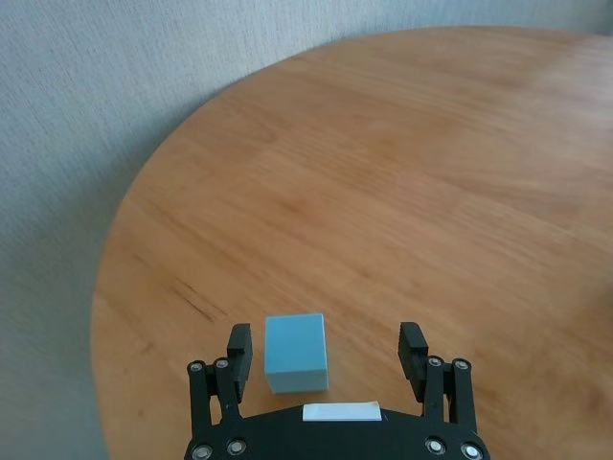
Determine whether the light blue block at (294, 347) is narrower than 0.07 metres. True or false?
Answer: true
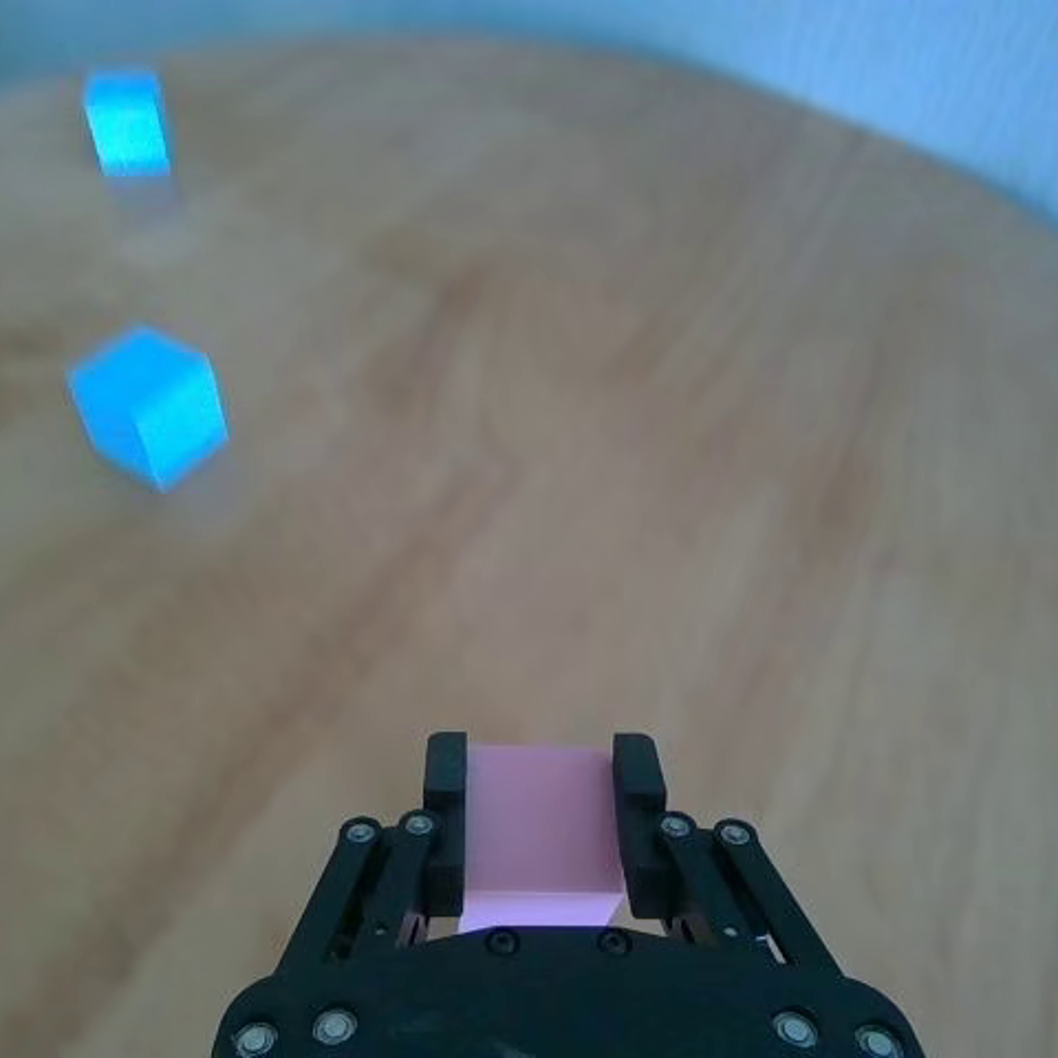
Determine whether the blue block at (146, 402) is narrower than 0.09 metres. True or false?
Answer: true
